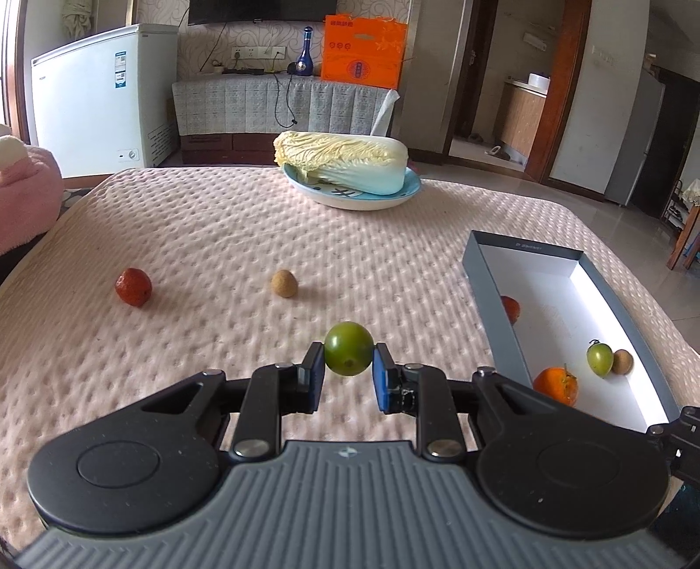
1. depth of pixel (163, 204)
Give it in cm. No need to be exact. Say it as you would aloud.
thirty-nine centimetres
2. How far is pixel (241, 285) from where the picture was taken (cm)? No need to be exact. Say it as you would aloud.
twenty-nine centimetres
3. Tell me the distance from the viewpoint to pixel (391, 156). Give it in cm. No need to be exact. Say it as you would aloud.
forty-two centimetres
